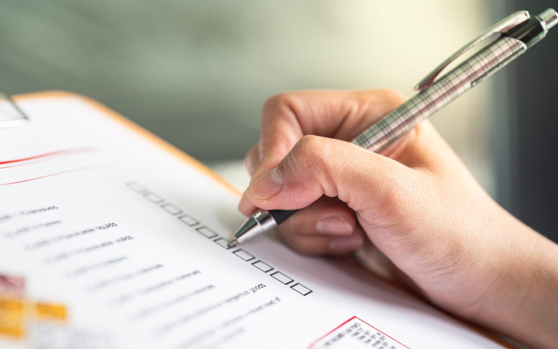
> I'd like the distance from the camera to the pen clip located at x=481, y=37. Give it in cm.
The depth is 22.0 centimeters.
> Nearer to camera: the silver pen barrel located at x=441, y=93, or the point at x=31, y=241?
The point at x=31, y=241, I think.
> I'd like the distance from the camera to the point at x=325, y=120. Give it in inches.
That's 10.2 inches.
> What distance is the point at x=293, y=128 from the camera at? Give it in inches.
I'd estimate 9.9 inches.
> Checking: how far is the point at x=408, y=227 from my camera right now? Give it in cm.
That's 21.1 centimeters.
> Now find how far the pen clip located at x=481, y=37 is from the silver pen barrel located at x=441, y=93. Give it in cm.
That's roughly 2.2 centimeters.
